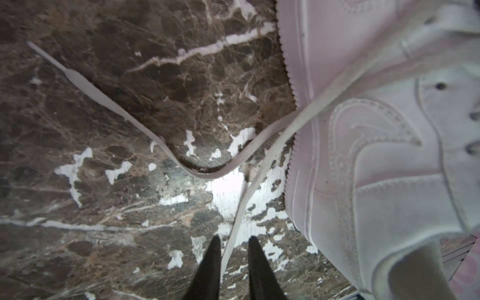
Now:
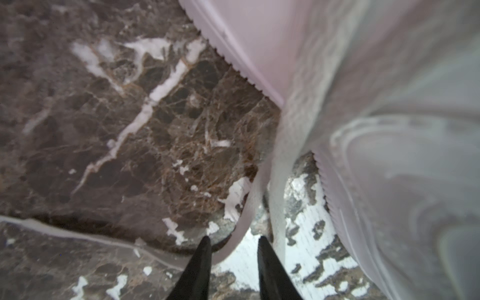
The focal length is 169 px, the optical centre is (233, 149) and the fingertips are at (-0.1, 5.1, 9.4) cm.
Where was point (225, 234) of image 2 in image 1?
[221, 163]
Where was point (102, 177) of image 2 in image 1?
[160, 72]
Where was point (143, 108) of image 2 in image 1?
[217, 42]
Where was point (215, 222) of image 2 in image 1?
[220, 151]
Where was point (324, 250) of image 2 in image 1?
[272, 201]
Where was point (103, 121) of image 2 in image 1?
[185, 32]
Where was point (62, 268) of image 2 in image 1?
[76, 131]
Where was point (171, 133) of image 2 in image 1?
[225, 71]
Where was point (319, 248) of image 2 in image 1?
[270, 198]
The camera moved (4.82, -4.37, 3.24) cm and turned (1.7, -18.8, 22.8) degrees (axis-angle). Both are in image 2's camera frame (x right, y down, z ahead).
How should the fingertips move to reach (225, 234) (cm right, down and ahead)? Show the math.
Match in image 1: (221, 163)
Lens distortion: small
Corrected for the turn = (221, 163) rotated by (-1.7, 18.8, -22.8) degrees = (284, 161)
Disparity in y = 161 - 234 = -73 px
Pixels from centre = 161 - 149 = 12 px
Depth = (focal length * move down - pixels from centre * move ahead) / disparity = (169 * (-4.37) - 12 * 3.24) / (-73) = (-738.53 - 38.88) / (-73) = -777.41 / (-73) = 10.6 cm
Right of the camera ≈ -0.5 cm
Down from the camera ≈ 5.0 cm
From the fingertips = (right, down, depth) - fingertips = (-0.5, 5.0, 10.6) - (-0.1, 5.1, 9.4) = (-0.4, -0.1, 1.2) cm
Between the fingers? maybe
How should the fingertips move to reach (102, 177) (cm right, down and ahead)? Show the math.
Match in image 1: (160, 72)
Lens distortion: small
Corrected for the turn = (160, 72) rotated by (-1.7, 18.8, -22.8) degrees = (199, 105)
Disparity in x = 199 - 102 = 97 px
Pixels from centre = 199 - 233 = -34 px
Depth = (focal length * move right - pixels from centre * move ahead) / disparity = (169 * 4.82 - (-34) * 3.24) / 97 = (814.58 - (-110.16)) / 97 = 924.74 / 97 = 9.5 cm
Right of the camera ≈ -7.4 cm
Down from the camera ≈ 1.4 cm
From the fingertips = (right, down, depth) - fingertips = (-7.4, 1.4, 9.5) - (-0.1, 5.1, 9.4) = (-7.3, -3.7, 0.1) cm
Between the fingers? no
